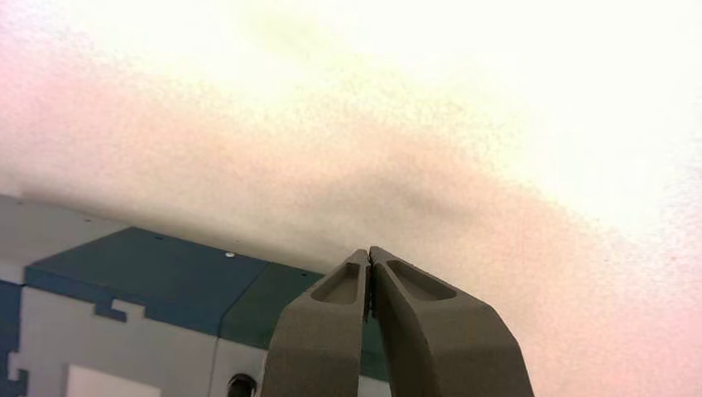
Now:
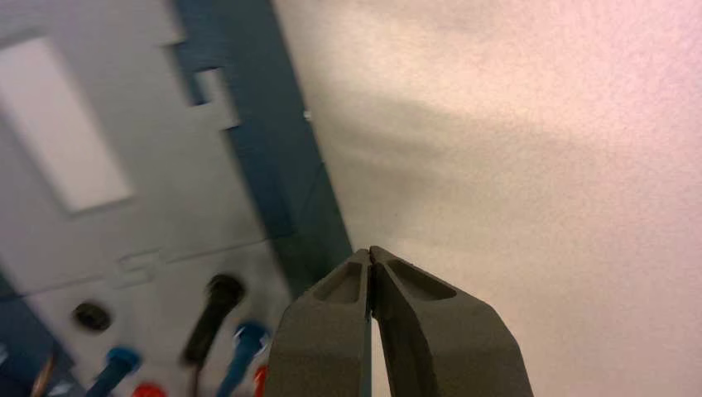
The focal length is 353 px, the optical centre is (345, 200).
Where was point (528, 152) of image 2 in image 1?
out of view
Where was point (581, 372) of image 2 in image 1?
out of view
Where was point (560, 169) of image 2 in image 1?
out of view
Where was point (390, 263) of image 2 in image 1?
on the gripper
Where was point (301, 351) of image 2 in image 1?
on the gripper
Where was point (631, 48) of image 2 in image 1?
out of view
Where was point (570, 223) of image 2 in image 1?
out of view
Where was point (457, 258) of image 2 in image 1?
out of view
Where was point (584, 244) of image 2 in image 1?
out of view
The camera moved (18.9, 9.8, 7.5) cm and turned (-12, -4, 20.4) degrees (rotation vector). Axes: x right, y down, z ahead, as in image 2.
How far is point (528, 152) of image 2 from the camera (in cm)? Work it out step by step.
Same point in image 1: out of view, so can't triangulate
Estimated depth ≈ 19.0 cm
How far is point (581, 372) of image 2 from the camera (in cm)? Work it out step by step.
Same point in image 1: out of view, so can't triangulate
Estimated depth ≈ 25.1 cm
